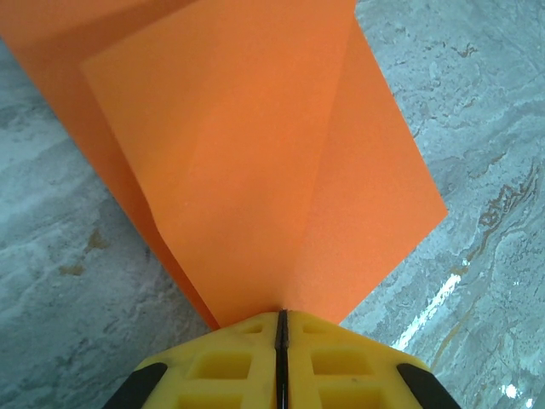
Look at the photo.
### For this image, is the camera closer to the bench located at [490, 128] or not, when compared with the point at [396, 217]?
No

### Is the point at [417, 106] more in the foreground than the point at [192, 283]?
No

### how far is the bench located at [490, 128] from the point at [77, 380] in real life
It's about 16.8 centimeters.

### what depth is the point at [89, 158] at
About 7.4 centimeters.

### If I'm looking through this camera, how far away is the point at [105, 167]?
Approximately 7.5 centimeters.

